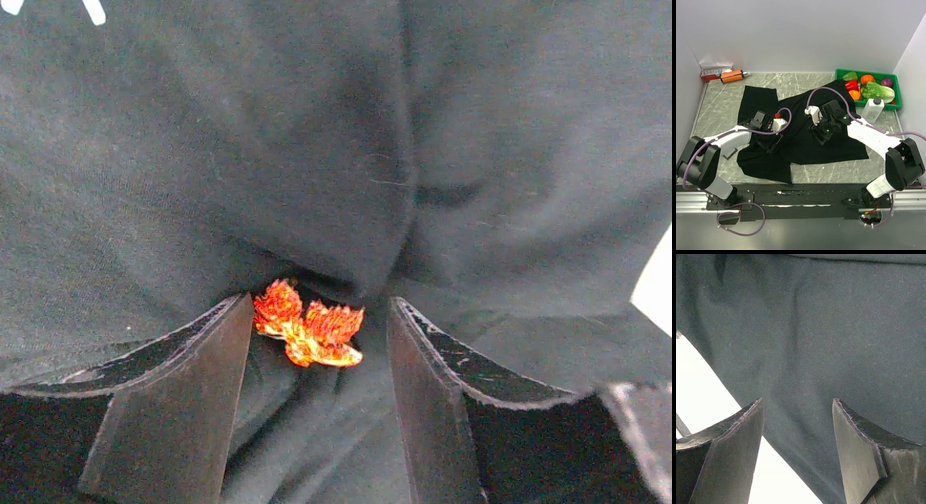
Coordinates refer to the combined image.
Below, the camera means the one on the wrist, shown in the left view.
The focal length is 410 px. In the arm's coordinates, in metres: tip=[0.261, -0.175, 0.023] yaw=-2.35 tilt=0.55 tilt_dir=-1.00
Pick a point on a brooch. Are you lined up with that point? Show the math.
Brooch: at (310, 328)
Where the gripper would land: (318, 302)
Offset right in the picture ≈ -0.003 m
Offset up in the picture ≈ -0.008 m
Picture right, in the arm's axes = (cos(yaw), sin(yaw)) = (cos(-2.35), sin(-2.35)) = (-0.703, -0.711)
Picture up, in the arm's axes = (-sin(yaw), cos(yaw)) = (0.711, -0.703)
Move = offset right × picture right + offset up × picture up = -0.003 × (-0.703, -0.711) + (-0.008) × (0.711, -0.703) = (-0.004, 0.008) m
Goal = tip + move = (0.261, -0.175) + (-0.004, 0.008) = (0.257, -0.167) m
Length of the move = √((-0.004)² + 0.008²) = 0.009 m
Lined up (within 0.02 m)? 0.009 < 0.02, so yes
